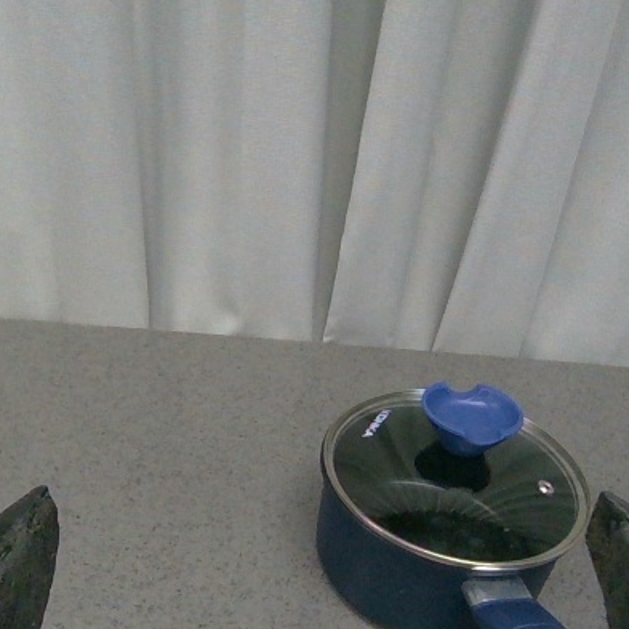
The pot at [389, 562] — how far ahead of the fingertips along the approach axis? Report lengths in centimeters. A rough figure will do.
~19 cm.

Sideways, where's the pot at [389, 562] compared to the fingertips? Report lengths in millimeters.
66 mm right.

